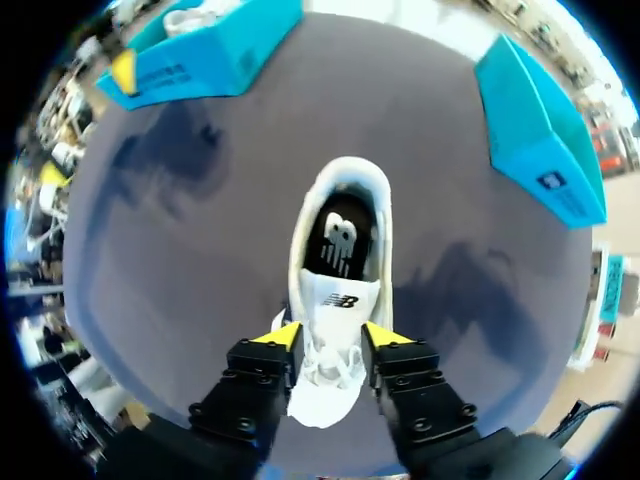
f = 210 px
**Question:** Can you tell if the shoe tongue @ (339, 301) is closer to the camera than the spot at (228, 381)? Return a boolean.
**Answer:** false

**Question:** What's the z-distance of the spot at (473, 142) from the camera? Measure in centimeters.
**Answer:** 25.8

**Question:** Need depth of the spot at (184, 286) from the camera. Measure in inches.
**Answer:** 9.0

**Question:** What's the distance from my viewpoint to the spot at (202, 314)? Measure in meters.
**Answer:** 0.229

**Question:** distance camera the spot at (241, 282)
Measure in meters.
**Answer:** 0.234

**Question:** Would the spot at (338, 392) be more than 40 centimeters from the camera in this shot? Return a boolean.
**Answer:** false

